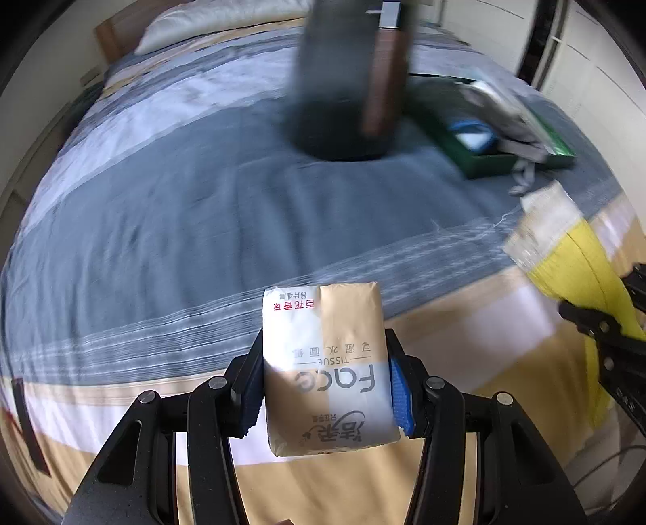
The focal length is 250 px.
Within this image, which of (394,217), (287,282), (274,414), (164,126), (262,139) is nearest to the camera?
(274,414)

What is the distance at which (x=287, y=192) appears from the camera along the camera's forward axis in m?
0.201

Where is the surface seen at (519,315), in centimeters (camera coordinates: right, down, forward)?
(15.4, 3.2, 14.9)

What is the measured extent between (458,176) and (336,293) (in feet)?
0.656

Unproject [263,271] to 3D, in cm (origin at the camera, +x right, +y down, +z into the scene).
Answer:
(-4.1, -0.2, 17.1)

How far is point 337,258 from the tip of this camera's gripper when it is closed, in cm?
6.4

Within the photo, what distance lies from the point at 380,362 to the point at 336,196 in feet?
0.475

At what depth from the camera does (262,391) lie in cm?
8.9

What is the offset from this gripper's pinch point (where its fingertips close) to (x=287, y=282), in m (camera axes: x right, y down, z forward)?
(-0.023, -0.029, 0.037)

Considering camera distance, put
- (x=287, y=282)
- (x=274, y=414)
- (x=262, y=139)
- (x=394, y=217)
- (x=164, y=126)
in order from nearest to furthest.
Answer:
(x=274, y=414) < (x=287, y=282) < (x=394, y=217) < (x=262, y=139) < (x=164, y=126)

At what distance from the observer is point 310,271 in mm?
170

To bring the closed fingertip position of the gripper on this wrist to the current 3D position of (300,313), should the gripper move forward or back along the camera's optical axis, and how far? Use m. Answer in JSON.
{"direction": "back", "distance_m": 0.029}

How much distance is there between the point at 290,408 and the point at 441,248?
15.4 cm

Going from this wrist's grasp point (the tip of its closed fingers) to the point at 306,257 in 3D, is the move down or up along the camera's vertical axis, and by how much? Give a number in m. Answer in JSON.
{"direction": "up", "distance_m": 0.047}

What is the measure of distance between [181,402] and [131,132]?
1.629 feet

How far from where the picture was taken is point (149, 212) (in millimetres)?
204

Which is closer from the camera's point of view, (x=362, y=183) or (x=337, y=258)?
(x=337, y=258)

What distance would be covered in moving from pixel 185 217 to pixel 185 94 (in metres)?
0.370

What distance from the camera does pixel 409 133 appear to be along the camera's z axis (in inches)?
9.59

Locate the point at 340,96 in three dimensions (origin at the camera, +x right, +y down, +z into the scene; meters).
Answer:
(0.015, -0.146, 0.167)

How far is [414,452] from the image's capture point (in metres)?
0.119

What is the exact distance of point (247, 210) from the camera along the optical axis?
19.4 cm

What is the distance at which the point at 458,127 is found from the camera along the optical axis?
0.202 meters

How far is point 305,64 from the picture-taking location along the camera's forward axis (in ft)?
0.506

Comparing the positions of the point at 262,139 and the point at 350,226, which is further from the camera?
the point at 262,139

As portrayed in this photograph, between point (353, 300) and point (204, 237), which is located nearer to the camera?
point (353, 300)

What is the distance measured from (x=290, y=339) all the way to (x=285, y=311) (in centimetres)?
1.3
